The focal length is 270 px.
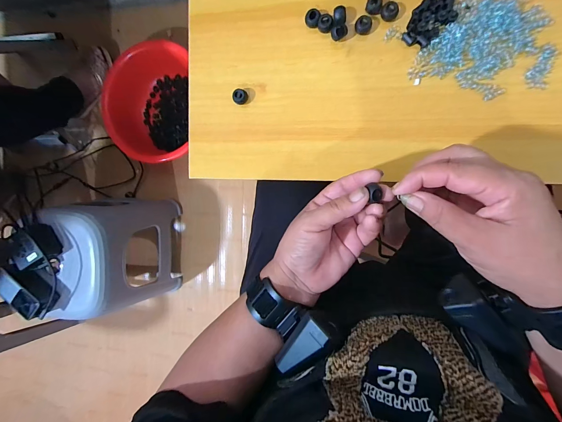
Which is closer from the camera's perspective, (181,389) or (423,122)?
(181,389)

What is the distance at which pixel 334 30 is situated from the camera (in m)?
0.287

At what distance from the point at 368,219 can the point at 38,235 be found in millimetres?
785

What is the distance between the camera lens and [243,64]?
32.2cm

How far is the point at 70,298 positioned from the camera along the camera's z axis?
639 millimetres

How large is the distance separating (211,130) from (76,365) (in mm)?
1350

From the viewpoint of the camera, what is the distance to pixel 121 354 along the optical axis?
979 mm

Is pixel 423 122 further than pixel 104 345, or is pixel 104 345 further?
pixel 104 345

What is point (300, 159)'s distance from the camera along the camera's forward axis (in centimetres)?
32.4

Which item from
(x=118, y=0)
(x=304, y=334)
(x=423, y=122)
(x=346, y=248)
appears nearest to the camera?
(x=304, y=334)

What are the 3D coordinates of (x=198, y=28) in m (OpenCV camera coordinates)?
(-0.101, -0.224, 0.327)

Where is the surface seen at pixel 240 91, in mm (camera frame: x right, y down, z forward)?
(-47, -141, 315)

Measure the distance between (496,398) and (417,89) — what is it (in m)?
0.284

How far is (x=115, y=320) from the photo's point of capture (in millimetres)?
902

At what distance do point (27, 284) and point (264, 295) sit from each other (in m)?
0.751

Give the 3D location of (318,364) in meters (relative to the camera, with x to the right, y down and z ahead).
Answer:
(0.031, 0.125, 0.217)

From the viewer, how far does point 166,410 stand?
23.2 cm

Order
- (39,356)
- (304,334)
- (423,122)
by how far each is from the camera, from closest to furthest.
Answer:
(304,334) → (423,122) → (39,356)

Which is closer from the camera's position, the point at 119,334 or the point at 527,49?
the point at 527,49

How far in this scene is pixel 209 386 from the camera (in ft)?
0.815

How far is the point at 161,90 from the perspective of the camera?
90.4 cm

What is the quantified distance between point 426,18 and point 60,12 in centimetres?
118.7

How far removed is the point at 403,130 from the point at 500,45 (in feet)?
0.390
